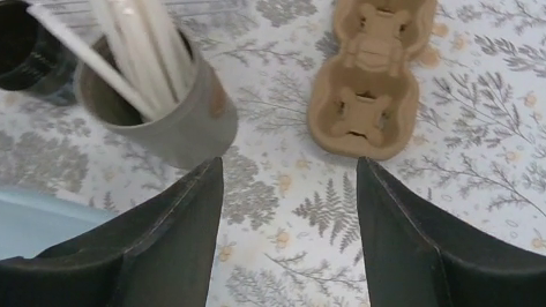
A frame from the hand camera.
What is the distance between the camera and the brown cup carrier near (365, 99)?
[A] 0.325 m
[B] 0.215 m
[C] 0.491 m
Answer: [C]
To center the gripper on the brown cup carrier, go left or right?
[A] right
[B] left
Answer: [A]
